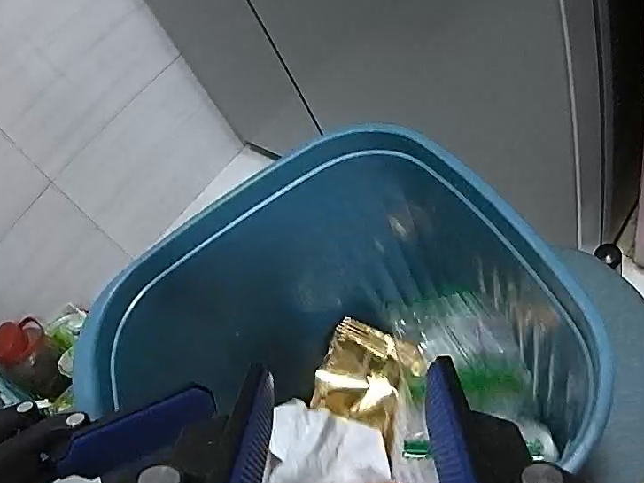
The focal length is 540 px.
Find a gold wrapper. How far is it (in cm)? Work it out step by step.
Pixel: (359, 381)
Edges: (325, 358), (404, 396)
Size in pixels = √((404 − 325)² + (396 − 358)²) = 88 px
Real size ≈ 5.3 cm
Depth = focal length × real size ÷ size in pixels = 540 × 5.3 ÷ 88 = 32.5 cm
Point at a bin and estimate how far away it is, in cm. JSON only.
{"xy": [364, 221], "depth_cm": 28.7}
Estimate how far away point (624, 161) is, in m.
0.675
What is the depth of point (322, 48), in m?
0.754
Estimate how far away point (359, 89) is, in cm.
78.1
